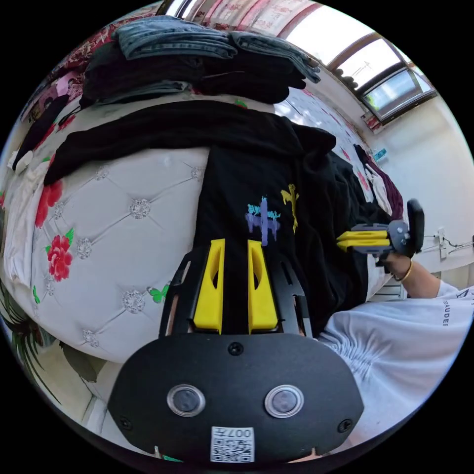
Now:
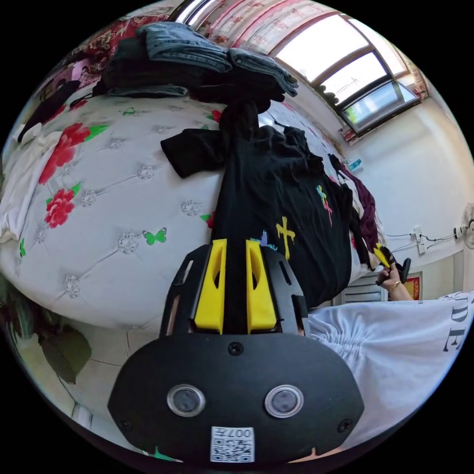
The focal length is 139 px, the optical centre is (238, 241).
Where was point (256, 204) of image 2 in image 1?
[279, 236]
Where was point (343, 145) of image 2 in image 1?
[366, 133]
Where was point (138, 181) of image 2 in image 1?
[133, 222]
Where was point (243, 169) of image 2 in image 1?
[263, 186]
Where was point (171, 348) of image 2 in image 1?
on the gripper
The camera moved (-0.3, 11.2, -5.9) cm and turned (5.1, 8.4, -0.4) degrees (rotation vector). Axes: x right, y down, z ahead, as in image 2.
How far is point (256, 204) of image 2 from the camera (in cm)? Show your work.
In image 1: (279, 236)
Lens distortion: small
Corrected for the turn = (279, 236) rotated by (-5.1, -8.4, 0.4) degrees = (258, 249)
Parallax in y = 249 − 204 = 45 px
Pixels from centre = 249 − 241 = 8 px
Depth = (focal length × move down − pixels from centre × move ahead) / parallax = (139 × 11.2 − 8 × (-5.9)) / 45 = (1556.8 − (-47.2)) / 45 = 1604 / 45 = 35.6 cm
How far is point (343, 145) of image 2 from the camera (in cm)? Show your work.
In image 1: (366, 133)
Lens distortion: too large to triangulate
Estimated depth ≈ 180.3 cm
